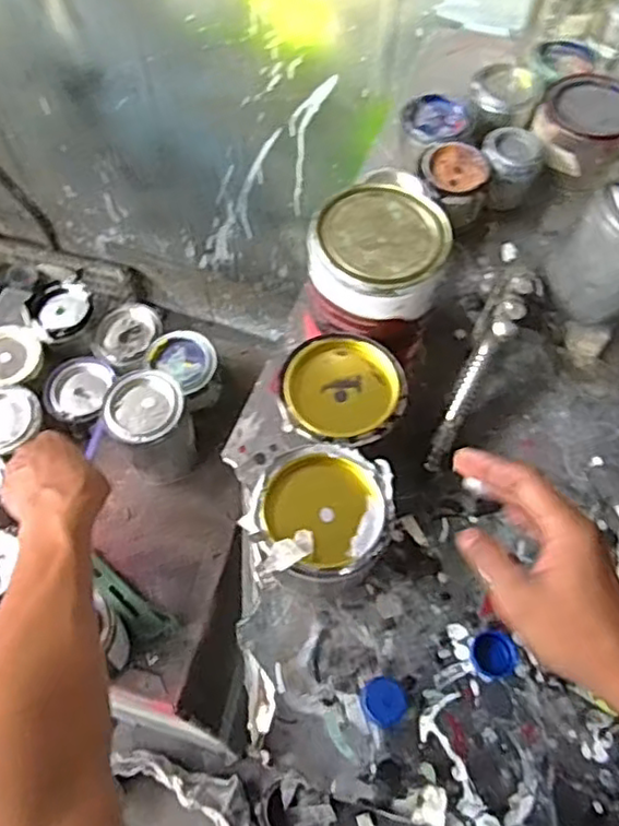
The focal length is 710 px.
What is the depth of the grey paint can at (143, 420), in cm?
67.4
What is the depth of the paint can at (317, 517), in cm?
53.4
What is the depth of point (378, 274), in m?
0.547
